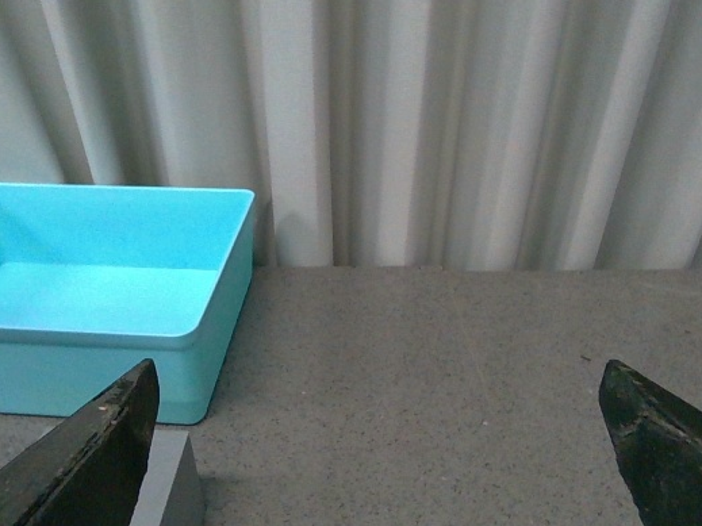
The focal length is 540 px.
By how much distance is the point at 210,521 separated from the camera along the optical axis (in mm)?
354

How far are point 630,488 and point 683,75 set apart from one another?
1.901 ft

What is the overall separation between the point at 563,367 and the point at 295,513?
0.271 metres

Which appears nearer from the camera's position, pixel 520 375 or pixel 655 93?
pixel 520 375

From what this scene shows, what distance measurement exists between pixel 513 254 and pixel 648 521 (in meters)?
0.566

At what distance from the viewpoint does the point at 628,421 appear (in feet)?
0.308

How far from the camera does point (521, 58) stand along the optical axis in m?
0.517

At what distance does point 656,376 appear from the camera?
0.484 metres

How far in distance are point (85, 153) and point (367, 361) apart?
14.72 inches

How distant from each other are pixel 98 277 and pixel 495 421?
439 millimetres

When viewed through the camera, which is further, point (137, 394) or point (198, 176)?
point (198, 176)

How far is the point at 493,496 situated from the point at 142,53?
498mm

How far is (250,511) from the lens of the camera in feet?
1.183

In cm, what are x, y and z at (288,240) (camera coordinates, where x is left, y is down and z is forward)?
(7.2, -2.7, 61.9)

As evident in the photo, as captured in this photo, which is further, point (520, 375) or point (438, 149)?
point (438, 149)

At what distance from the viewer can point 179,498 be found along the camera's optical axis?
30.1cm

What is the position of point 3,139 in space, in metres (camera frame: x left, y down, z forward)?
(0.363, -0.129, 0.538)

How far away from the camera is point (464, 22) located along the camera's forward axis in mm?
531

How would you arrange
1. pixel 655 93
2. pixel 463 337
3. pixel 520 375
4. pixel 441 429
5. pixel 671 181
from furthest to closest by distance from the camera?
pixel 671 181, pixel 655 93, pixel 463 337, pixel 520 375, pixel 441 429

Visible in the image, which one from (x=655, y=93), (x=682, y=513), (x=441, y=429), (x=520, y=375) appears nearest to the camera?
(x=682, y=513)

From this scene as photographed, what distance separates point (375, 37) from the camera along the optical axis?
524 millimetres

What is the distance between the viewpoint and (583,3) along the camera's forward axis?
0.513m

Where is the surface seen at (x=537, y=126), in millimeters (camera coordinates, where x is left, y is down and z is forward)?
(-188, -139, 551)
